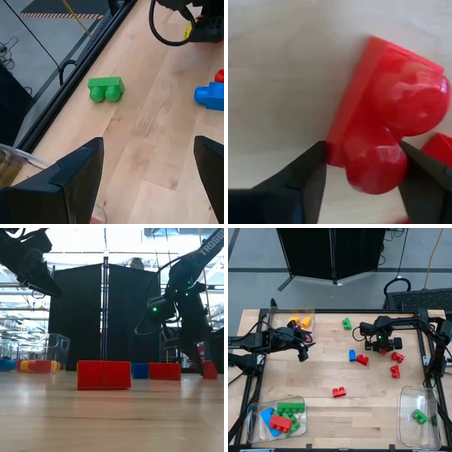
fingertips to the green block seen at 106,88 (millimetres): 284
